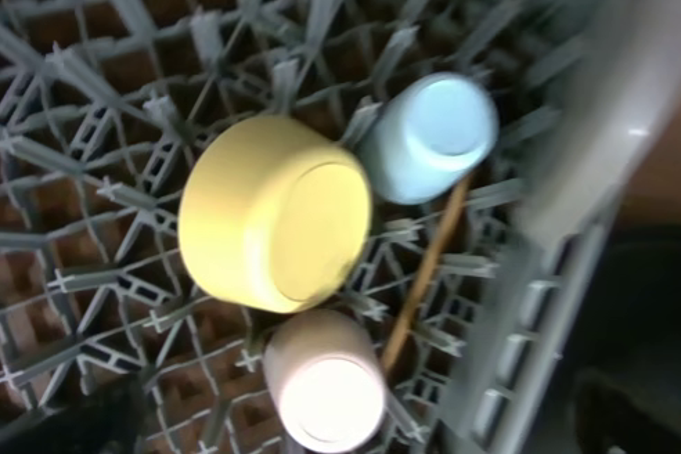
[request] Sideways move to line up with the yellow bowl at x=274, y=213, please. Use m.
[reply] Left 0.043 metres
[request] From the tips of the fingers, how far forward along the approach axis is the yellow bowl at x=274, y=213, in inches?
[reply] 5.1 inches
